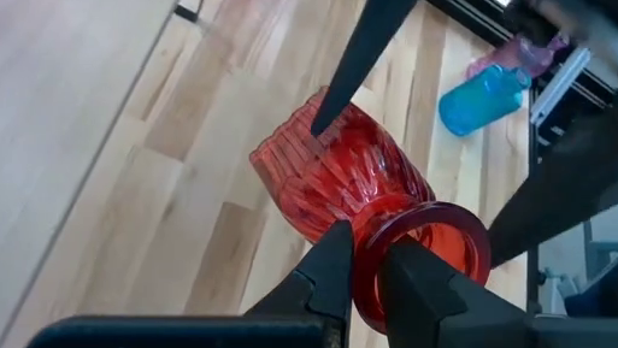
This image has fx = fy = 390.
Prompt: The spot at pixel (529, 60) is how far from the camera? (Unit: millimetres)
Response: 484 millimetres

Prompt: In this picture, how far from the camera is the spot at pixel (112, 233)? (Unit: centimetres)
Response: 31.9 centimetres

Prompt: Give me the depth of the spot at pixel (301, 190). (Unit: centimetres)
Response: 13.2 centimetres

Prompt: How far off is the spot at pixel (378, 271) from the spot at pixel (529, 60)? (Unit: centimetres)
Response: 50.4 centimetres

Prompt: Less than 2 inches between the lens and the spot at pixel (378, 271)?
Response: No

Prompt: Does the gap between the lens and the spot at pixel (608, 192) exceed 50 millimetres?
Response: Yes

